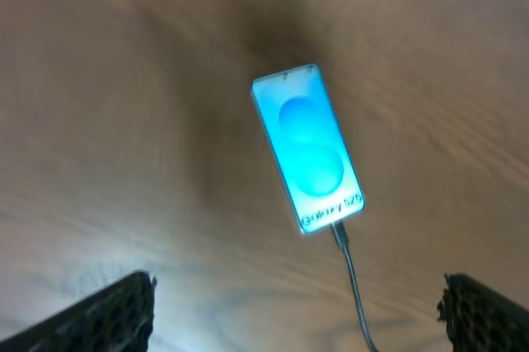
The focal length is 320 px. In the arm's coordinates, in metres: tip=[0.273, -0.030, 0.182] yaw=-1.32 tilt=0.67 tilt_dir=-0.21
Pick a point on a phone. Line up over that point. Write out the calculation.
Phone: at (311, 157)
Spot straight below the gripper: (221, 244)
Error right in the picture ≈ 0.075 m
Error up in the picture ≈ 0.078 m
Picture right, in the arm's axes = (cos(yaw), sin(yaw)) = (cos(-1.32), sin(-1.32)) = (0.248, -0.969)
Picture up, in the arm's axes = (-sin(yaw), cos(yaw)) = (0.969, 0.248)
Move = error right × picture right + error up × picture up = 0.075 × (0.248, -0.969) + 0.078 × (0.969, 0.248) = (0.094, -0.053) m
New position = tip + move = (0.273, -0.030) + (0.094, -0.053) = (0.367, -0.083) m
Distance to move = √(0.094² + (-0.053)²) = 0.108 m
Lined up before moving (within 0.02 m)? 0.108 ≥ 0.02, so no
